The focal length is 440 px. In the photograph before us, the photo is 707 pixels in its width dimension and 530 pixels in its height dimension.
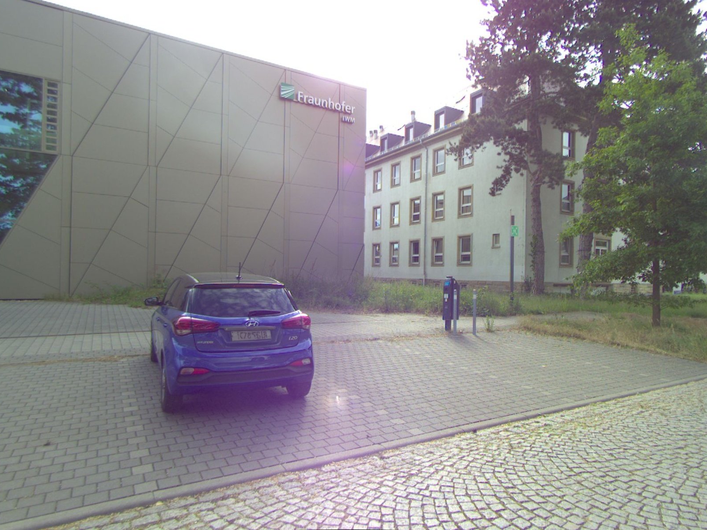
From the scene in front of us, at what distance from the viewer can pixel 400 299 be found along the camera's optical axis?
15761 millimetres

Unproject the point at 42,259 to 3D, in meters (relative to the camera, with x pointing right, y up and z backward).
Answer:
(-10.70, 0.19, -14.95)

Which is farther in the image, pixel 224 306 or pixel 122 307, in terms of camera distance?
pixel 122 307

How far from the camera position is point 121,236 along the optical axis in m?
16.2

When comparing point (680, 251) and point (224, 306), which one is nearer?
point (224, 306)

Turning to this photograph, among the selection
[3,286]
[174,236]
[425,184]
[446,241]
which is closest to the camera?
[3,286]

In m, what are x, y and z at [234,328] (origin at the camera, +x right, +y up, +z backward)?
(-1.25, -0.64, -4.55)

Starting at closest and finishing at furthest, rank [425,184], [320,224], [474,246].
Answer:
1. [320,224]
2. [474,246]
3. [425,184]

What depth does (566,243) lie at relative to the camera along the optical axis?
29944mm

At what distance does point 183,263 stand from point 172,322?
44.4 ft

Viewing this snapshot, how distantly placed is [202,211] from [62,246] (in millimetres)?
4954

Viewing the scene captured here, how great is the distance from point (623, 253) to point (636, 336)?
207cm

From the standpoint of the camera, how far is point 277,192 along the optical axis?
19.3 metres

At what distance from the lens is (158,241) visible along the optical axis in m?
16.8

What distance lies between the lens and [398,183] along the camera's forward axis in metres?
38.9

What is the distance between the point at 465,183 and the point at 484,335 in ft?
75.8

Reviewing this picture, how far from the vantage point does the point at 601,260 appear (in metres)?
11.9

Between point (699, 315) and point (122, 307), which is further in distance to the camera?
point (699, 315)

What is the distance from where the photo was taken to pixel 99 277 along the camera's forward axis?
15787 mm

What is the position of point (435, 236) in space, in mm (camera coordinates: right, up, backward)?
(6527, 2204, -34716)

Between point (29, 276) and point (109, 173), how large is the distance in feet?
14.2

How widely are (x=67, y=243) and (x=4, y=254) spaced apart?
1.78 meters

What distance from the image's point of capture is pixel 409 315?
540 inches
